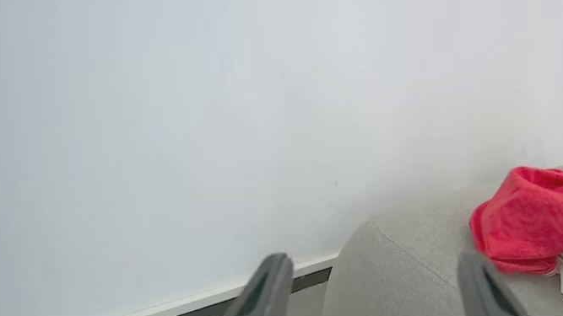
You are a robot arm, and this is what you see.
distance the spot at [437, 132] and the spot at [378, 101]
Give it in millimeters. 220 mm
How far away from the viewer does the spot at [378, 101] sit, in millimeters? 799 mm
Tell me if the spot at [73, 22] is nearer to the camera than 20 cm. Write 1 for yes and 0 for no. 0
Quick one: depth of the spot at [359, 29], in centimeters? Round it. 72 cm
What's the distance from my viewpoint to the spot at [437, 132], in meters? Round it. 0.93 m
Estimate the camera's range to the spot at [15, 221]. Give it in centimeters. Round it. 57 cm
